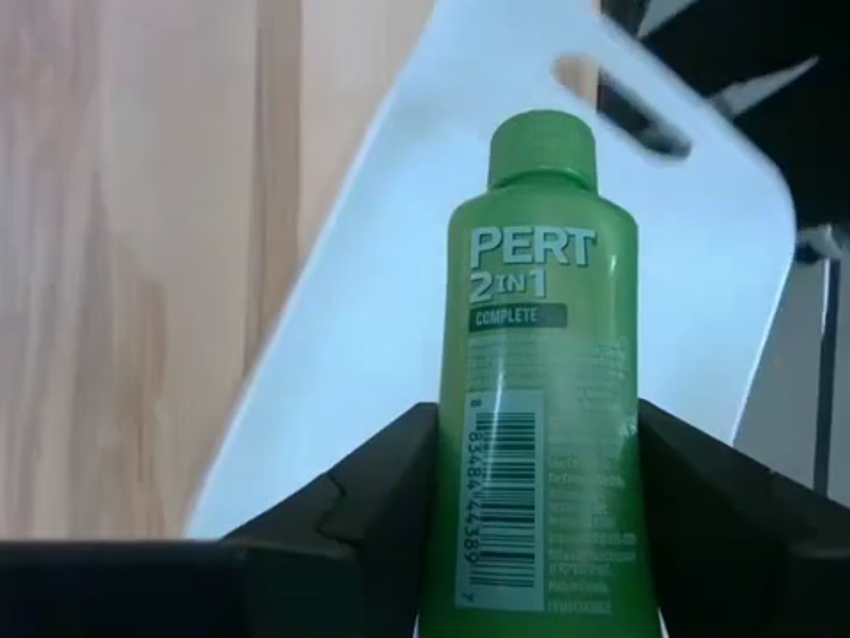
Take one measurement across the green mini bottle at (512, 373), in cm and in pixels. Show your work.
True size ~ 3.1 cm
Endpoints: (441, 373), (636, 373)
Apparent size = 636 - 441 = 195 px
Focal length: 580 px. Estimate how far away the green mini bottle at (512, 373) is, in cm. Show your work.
Distance = focal length * true size / apparent size = 580 * 3.1 / 195 = 9.2 cm
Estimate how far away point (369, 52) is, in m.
0.21
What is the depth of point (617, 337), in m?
0.09
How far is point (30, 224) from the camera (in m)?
0.17
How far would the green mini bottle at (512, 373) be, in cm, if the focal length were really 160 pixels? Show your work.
Distance = focal length * true size / apparent size = 160 * 3.1 / 195 = 2.5 cm
